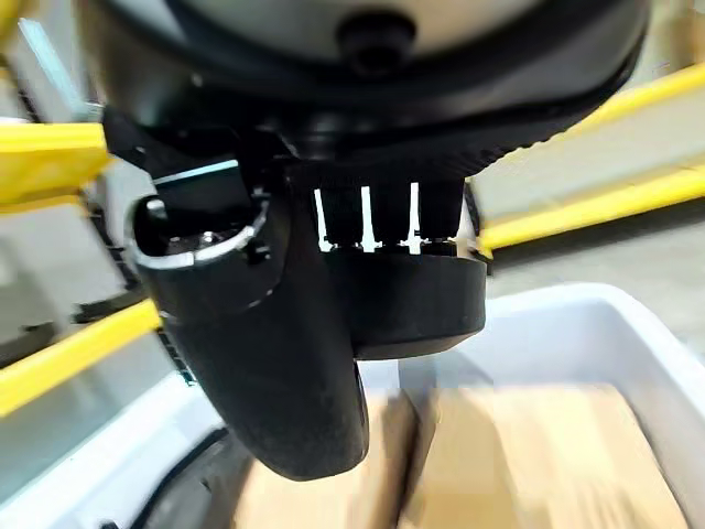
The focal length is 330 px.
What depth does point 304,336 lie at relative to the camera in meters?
0.064

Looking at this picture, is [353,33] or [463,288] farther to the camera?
[463,288]

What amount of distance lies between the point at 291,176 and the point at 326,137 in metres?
0.012

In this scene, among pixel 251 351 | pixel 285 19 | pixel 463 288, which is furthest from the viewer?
pixel 463 288

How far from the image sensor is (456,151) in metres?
0.057

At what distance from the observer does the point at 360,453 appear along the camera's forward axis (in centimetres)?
8.8

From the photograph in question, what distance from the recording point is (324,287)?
0.067 meters

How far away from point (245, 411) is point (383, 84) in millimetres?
64

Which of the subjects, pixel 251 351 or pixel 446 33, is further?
pixel 251 351

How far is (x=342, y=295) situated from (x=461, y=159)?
4.5cm

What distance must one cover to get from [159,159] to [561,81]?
0.062 metres

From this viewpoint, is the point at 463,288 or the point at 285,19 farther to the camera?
the point at 463,288

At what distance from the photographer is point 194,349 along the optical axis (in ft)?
0.202

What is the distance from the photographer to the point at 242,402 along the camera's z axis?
0.067 metres

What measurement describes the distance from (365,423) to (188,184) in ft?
0.241

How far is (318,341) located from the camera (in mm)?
66

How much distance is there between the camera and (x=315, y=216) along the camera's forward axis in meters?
0.074

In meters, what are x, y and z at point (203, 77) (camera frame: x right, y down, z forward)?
(-0.020, -0.026, 0.044)

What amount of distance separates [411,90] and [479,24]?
0.010 meters

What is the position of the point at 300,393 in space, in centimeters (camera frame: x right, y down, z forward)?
(-1.0, 2.4, 6.7)

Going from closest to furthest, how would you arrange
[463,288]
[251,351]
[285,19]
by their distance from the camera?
[285,19]
[251,351]
[463,288]

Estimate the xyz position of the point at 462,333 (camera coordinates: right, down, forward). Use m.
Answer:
(0.035, 0.018, 0.104)

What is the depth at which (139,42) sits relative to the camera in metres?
0.042
